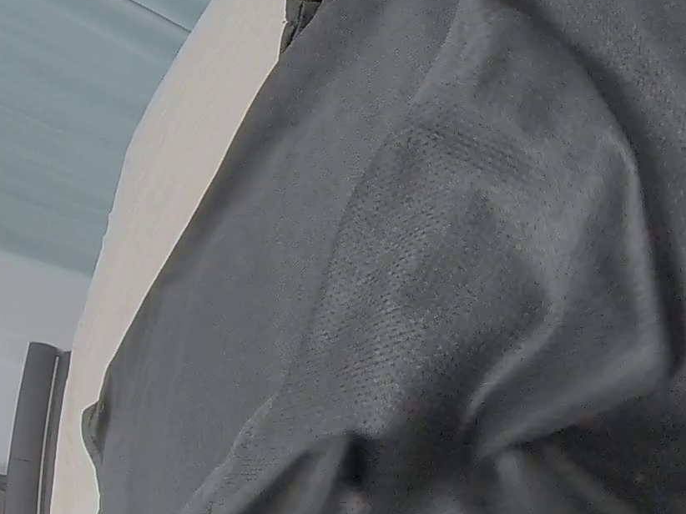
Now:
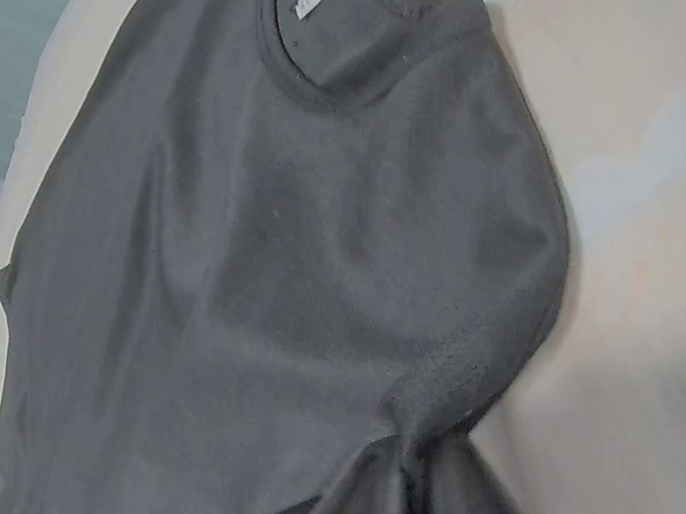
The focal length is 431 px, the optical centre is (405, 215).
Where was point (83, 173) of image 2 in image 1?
[206, 320]
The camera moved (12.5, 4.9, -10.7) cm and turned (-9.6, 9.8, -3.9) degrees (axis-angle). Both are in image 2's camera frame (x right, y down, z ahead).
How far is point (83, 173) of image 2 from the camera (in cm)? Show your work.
Same point in image 1: (206, 320)
Lens distortion: too large to triangulate
Depth ~ 31.9 cm
